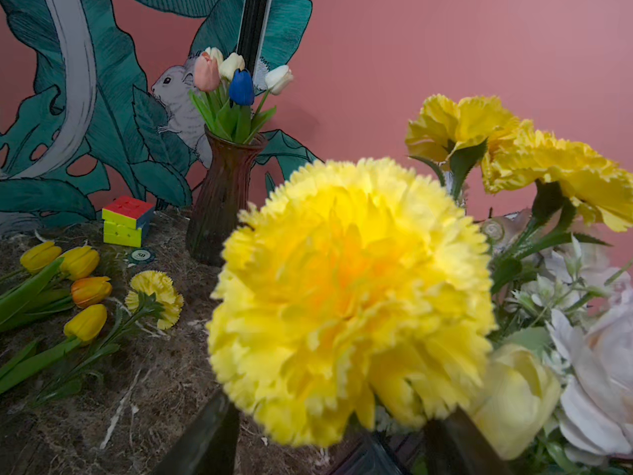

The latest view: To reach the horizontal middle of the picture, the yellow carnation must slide left.
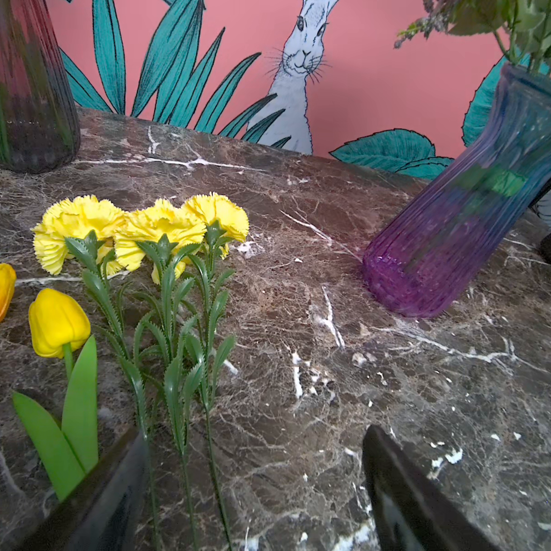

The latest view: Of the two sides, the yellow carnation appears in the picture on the left.
